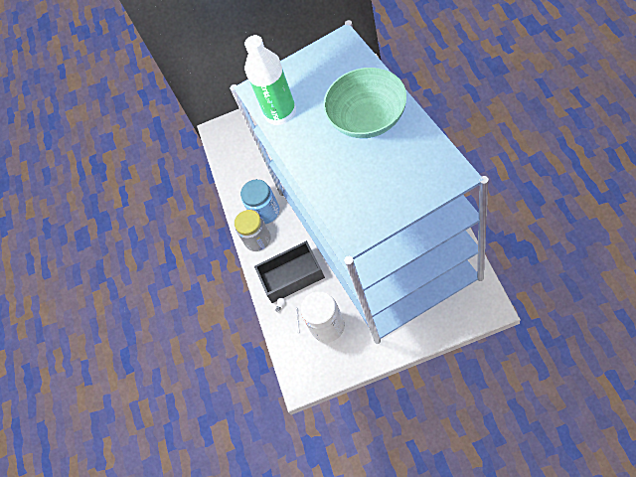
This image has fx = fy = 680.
Q1. Verify: point 436,375 has smaller depth from the camera than point 457,275.
A1. No.

Q2. Which one is more in the foreground, the bowl located at 365,102 or the tray located at 289,271?
A2. bowl

Q3. Give me the depth of the jar located at 322,316. I need it in m. Leave out the unit.
A3. 1.43

Q4. Determine whether point 394,343 is positioned at a distance of less than 0.82 m from the camera.
A4. No.

